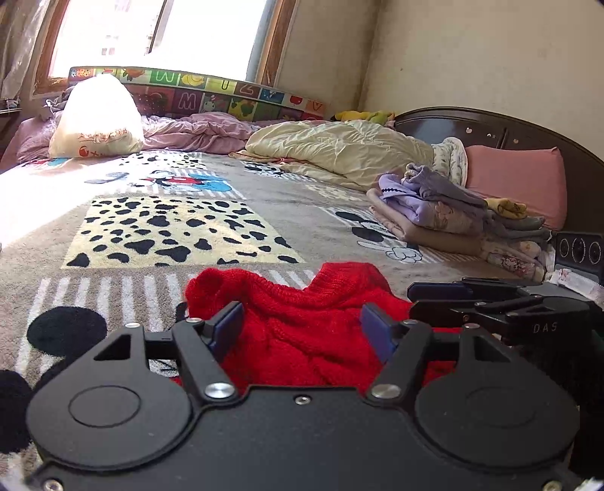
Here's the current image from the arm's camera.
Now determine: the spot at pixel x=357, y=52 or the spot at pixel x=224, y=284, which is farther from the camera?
the spot at pixel x=357, y=52
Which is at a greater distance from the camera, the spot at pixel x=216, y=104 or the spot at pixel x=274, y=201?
the spot at pixel x=216, y=104
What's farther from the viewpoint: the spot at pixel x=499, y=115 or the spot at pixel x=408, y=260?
the spot at pixel x=499, y=115
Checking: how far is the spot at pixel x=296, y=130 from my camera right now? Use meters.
1.154m
